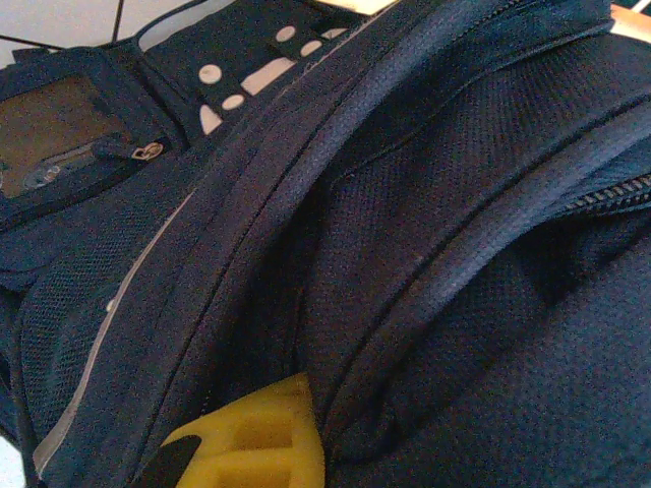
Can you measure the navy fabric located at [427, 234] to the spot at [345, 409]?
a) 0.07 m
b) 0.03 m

b) 0.03 m

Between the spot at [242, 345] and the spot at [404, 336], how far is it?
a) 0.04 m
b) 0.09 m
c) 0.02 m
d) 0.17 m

a) 0.04 m

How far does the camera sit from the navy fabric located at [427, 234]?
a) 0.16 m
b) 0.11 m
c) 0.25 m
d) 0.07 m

d) 0.07 m

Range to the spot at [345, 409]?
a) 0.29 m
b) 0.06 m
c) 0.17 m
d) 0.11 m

b) 0.06 m

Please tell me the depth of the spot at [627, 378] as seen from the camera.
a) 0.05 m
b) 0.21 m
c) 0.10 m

a) 0.05 m

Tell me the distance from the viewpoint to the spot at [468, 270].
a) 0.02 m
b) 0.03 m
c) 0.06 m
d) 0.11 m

c) 0.06 m

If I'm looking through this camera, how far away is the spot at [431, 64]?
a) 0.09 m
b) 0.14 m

a) 0.09 m

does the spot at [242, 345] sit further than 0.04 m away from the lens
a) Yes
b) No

a) Yes

